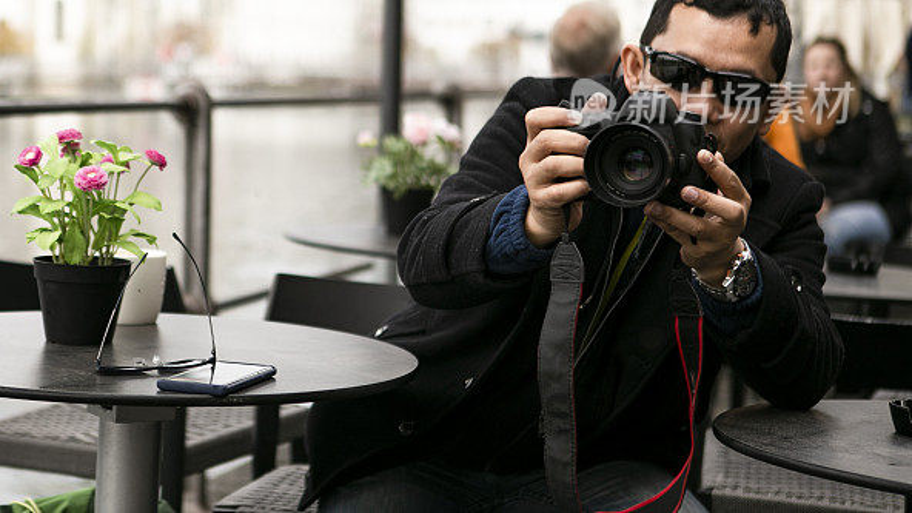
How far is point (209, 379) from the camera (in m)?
1.403
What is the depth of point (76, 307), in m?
1.568
